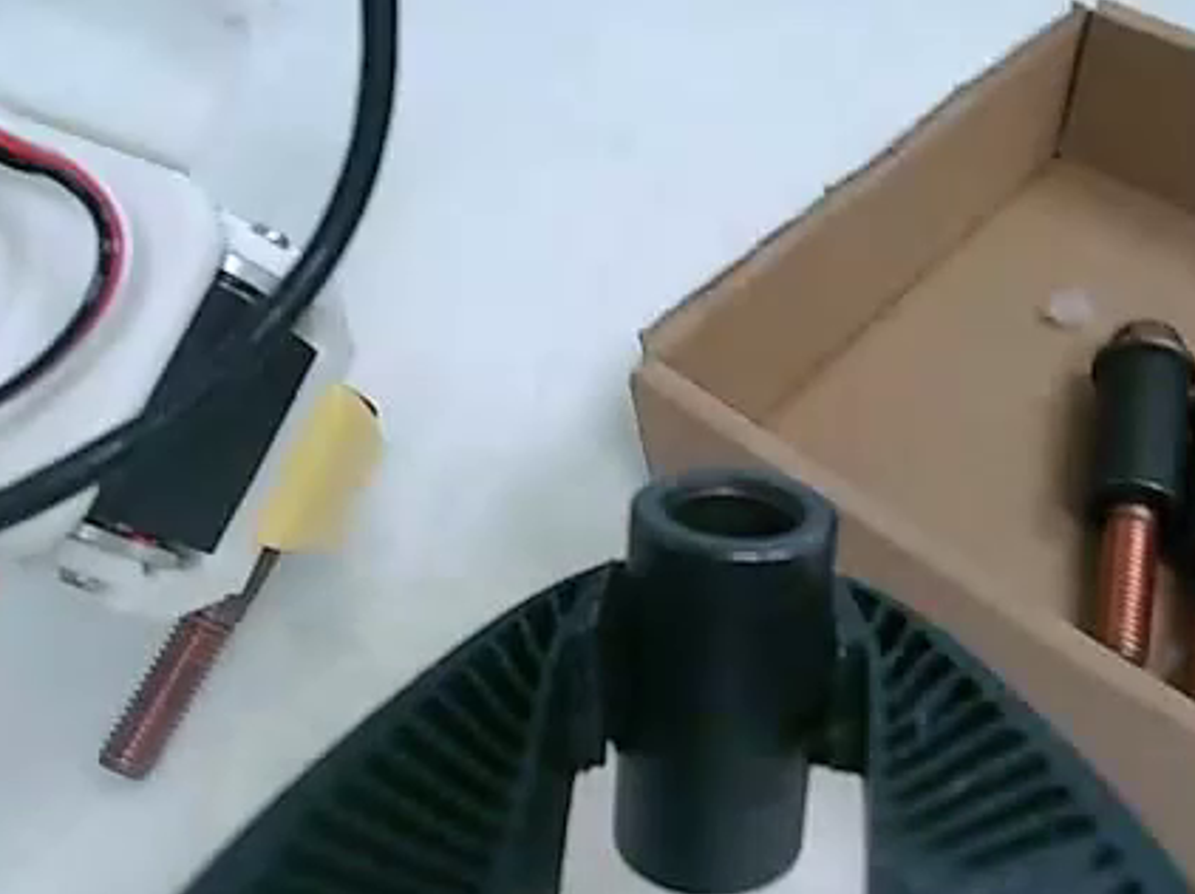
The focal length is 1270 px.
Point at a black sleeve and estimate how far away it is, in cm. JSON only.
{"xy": [723, 677], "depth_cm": 11.5}
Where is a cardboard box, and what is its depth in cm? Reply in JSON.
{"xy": [848, 281], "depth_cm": 28.2}
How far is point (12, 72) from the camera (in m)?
0.157
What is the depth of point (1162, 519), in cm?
24.7
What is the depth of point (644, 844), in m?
0.125
